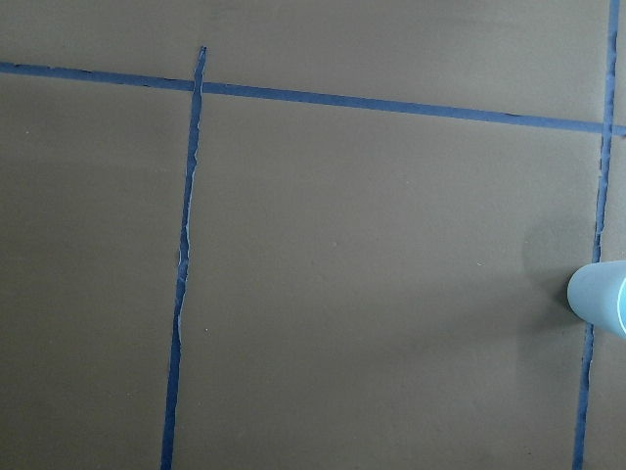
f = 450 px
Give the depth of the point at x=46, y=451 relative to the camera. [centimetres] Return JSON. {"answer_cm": 41.6}
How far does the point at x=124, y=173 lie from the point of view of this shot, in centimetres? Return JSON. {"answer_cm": 42.1}
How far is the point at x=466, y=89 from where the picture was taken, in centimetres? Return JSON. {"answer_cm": 44.1}
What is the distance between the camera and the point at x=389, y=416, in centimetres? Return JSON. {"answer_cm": 43.6}
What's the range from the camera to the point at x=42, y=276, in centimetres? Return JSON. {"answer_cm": 41.6}
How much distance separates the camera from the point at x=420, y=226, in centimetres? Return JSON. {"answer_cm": 43.9}
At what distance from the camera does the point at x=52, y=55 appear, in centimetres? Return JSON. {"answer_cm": 41.7}
